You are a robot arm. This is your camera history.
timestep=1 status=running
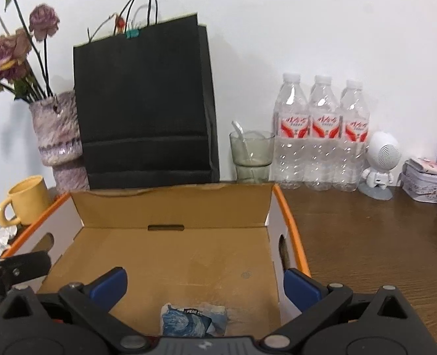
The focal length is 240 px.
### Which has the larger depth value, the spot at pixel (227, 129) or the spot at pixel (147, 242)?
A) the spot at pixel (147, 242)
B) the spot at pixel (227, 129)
B

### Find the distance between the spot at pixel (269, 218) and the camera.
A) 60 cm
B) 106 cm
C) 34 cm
C

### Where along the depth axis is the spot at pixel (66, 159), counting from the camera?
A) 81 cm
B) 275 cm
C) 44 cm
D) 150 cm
C

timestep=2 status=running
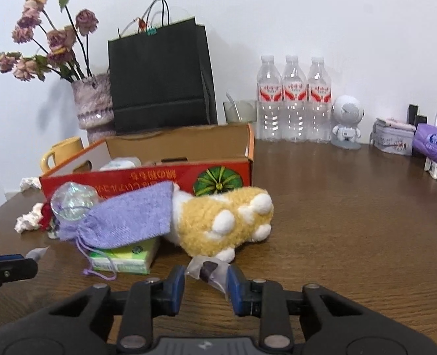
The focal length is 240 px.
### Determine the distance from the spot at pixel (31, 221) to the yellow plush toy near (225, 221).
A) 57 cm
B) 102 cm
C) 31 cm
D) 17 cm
C

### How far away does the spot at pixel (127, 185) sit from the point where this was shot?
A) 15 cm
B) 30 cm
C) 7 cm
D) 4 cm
B

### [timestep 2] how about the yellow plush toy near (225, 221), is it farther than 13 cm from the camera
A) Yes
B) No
A

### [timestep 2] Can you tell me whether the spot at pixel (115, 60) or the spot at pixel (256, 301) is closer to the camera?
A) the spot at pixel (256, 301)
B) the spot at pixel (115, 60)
A

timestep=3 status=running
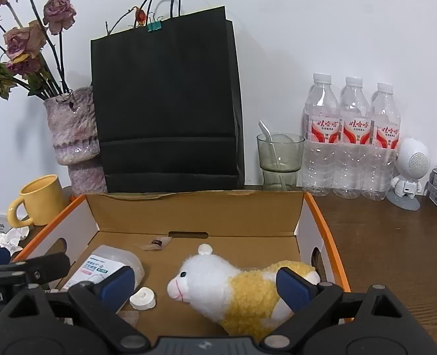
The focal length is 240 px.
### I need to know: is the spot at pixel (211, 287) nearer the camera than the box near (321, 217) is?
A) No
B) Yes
B

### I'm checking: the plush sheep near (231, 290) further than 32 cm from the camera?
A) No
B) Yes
A

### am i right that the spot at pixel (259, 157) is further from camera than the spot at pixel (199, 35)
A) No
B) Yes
B

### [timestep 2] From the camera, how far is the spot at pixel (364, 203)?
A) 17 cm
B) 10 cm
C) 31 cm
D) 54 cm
C

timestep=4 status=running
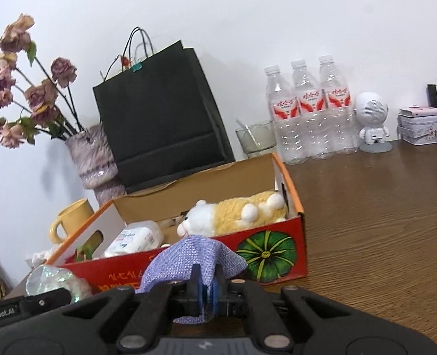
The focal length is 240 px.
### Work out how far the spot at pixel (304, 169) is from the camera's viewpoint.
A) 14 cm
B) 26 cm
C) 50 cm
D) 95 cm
C

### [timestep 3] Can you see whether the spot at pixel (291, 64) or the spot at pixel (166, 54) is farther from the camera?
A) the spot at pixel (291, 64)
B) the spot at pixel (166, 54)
A

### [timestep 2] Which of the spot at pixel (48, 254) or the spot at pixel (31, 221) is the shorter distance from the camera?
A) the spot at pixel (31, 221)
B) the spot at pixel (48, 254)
B

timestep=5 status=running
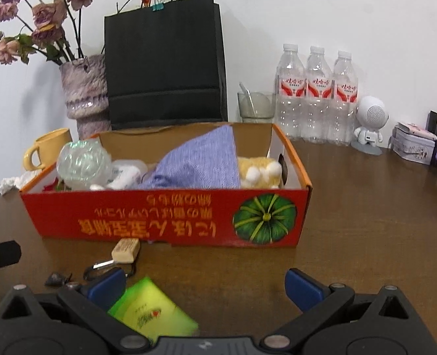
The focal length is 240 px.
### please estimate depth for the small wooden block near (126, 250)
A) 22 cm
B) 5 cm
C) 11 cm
A

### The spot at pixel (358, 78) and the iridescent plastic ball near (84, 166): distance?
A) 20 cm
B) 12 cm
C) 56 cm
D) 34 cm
C

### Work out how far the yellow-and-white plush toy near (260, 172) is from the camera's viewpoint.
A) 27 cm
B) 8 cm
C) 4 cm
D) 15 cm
A

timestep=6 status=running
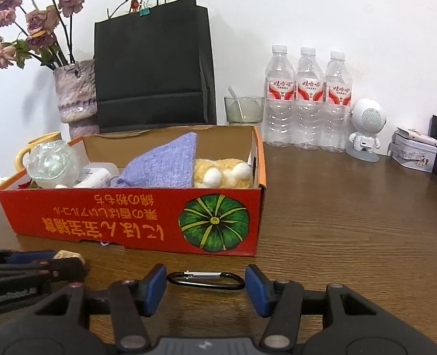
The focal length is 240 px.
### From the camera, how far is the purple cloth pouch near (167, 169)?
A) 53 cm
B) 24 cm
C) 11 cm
B

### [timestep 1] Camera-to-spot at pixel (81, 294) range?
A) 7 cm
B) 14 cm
A

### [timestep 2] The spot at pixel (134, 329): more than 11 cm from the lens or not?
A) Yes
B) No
B

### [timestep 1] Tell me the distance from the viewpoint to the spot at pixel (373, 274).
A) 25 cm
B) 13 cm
A

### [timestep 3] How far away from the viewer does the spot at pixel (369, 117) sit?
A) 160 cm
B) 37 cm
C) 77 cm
B

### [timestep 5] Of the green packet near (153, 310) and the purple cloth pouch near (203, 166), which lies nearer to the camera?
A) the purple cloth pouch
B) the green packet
B

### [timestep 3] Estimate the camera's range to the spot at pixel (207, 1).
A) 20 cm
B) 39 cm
B

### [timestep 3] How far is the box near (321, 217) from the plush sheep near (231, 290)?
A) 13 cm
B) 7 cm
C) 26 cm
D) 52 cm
A

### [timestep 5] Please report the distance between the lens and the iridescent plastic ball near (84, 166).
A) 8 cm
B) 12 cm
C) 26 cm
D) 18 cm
C

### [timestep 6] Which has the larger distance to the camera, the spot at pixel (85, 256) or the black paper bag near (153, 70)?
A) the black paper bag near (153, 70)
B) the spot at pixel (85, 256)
A

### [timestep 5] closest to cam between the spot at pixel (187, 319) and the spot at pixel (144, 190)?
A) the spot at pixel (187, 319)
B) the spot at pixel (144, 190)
A

